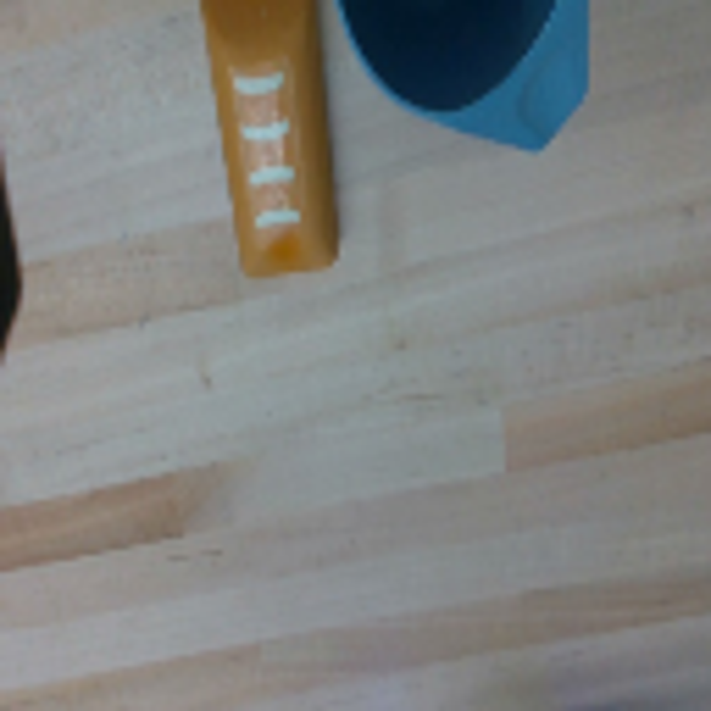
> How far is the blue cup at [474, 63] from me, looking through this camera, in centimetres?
23.9
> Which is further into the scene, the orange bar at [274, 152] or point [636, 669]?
point [636, 669]
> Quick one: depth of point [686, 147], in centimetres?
32.5
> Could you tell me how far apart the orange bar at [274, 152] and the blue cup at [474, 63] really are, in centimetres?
10.3
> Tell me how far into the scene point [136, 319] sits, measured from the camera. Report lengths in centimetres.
36.2
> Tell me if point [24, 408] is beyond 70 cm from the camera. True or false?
False.
